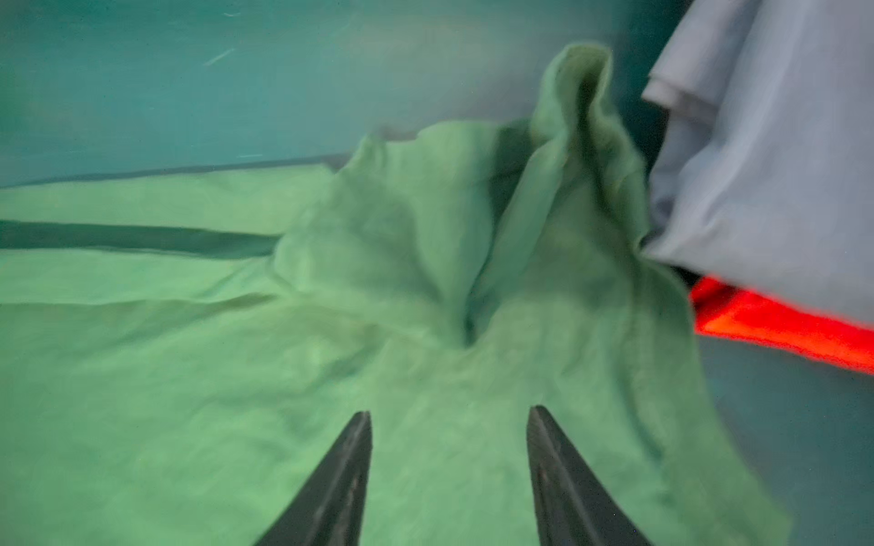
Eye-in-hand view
Which way — right or left — should the gripper move to back off from the folded grey t-shirt at (x=765, y=166)?
=> left
Which way in the image, up or down, should the robot move the folded grey t-shirt at (x=765, y=166) to put it at the red t-shirt at (x=776, y=326)?
=> down
If the goal is alignment with the red t-shirt at (x=776, y=326), is the correct sideways move for the gripper right or left?
=> right
